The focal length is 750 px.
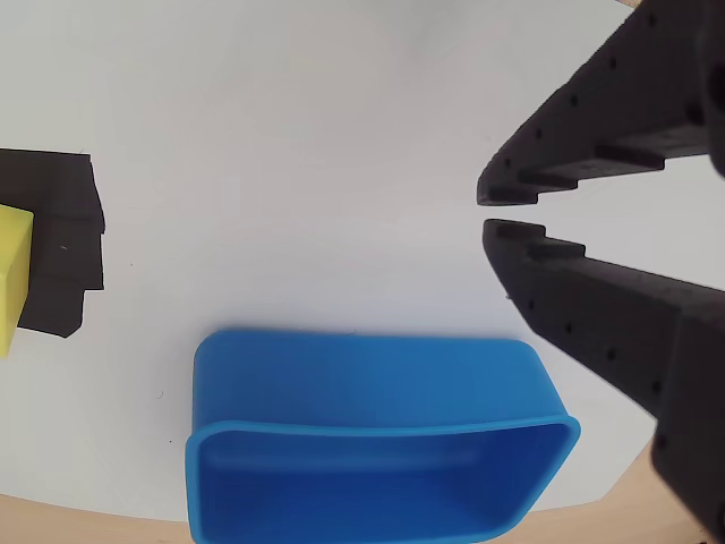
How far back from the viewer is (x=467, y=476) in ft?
1.482

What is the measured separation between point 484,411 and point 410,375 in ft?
0.121

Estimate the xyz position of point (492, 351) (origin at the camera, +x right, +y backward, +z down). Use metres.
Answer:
(0.052, -0.370, 0.041)

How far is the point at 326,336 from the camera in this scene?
0.356 meters

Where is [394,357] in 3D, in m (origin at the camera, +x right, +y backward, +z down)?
(0.003, -0.347, 0.041)

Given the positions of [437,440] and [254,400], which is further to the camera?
[437,440]

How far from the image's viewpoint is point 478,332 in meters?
0.378

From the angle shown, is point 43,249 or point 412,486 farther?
point 412,486

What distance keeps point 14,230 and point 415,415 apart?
0.573 feet

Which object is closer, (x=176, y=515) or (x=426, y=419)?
(x=426, y=419)

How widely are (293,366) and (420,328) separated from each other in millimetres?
74

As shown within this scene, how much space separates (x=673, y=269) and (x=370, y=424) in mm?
176

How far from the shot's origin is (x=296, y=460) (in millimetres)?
423

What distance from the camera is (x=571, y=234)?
338 millimetres

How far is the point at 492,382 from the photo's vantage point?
1.140ft

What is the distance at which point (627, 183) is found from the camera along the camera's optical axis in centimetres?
32.3

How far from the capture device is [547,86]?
0.282m

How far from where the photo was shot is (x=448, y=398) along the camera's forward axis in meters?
0.329

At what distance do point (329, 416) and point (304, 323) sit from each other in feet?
0.206

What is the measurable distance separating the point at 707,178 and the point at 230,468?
0.961 feet

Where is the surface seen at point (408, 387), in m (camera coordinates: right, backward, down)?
(0.009, -0.329, 0.052)
